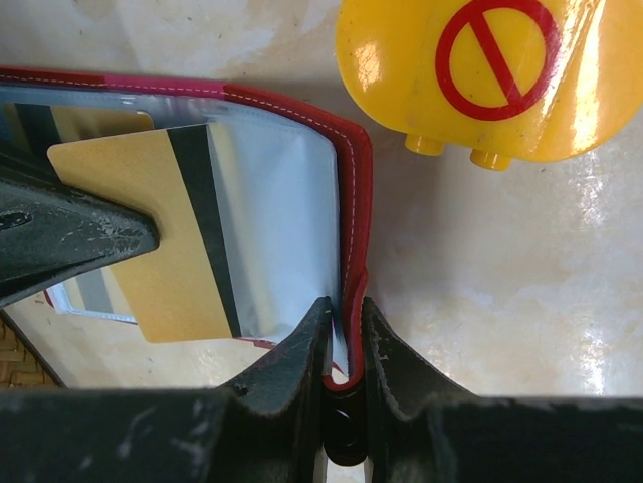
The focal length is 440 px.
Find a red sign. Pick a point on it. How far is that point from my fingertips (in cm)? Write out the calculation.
Where the fingertips would meet: at (346, 304), depth ≈ 14.9 cm
Red sign: at (459, 101), depth ≈ 9.1 cm
Forward = object depth - fingertip depth = 9.1 - 14.9 = -5.8 cm
Right of the fingertips ≈ 2.5 cm
Down from the fingertips ≈ -5.1 cm
Distance = sqrt(forward^2 + right^2 + down^2) = sqrt((-5.8)^2 + 2.5^2 + (-5.1)^2) = 8.1 cm
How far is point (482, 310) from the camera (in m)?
0.153
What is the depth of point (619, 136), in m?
0.117
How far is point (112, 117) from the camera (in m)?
0.141
